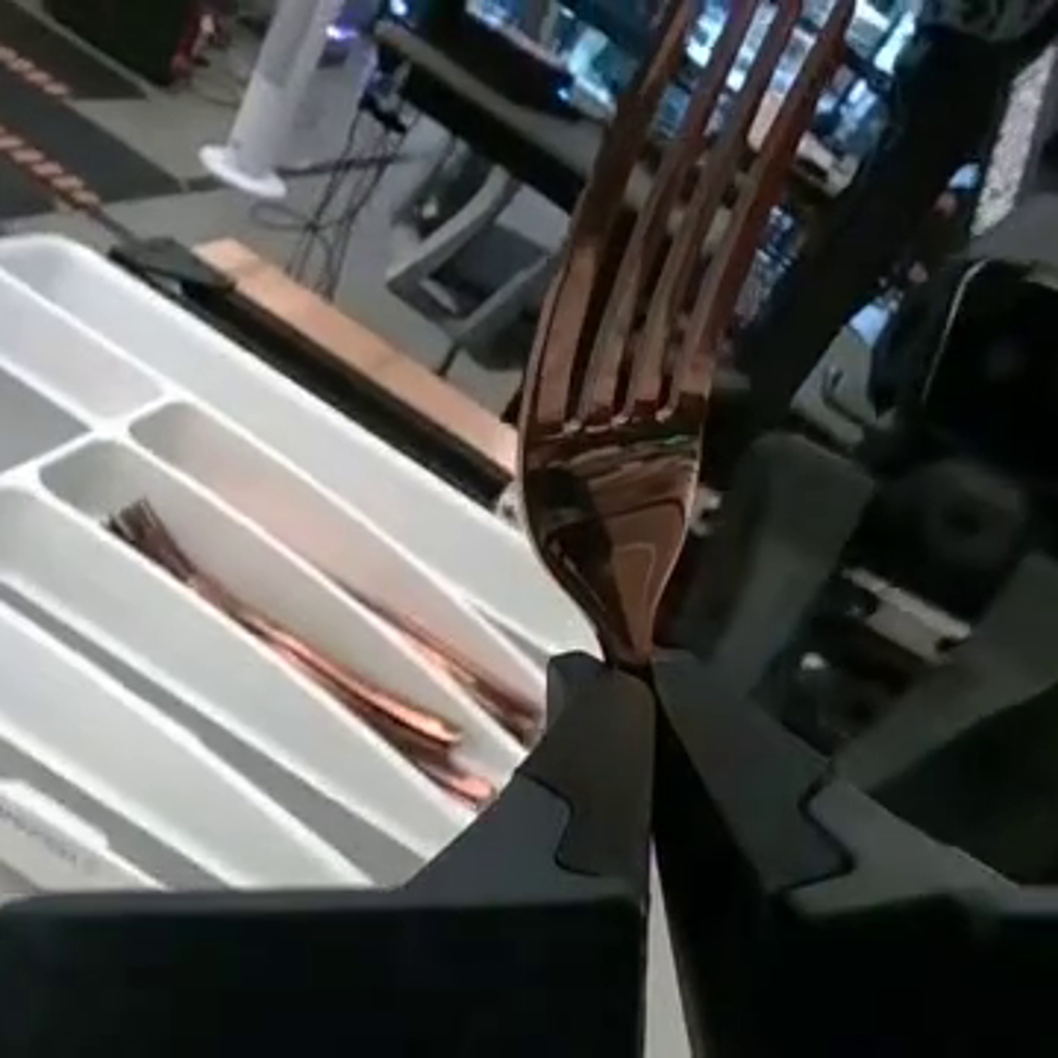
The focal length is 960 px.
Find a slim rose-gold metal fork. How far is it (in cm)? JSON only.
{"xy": [642, 324], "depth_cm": 11.6}
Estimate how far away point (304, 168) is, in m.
3.257
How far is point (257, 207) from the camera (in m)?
3.063
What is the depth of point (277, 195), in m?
3.135
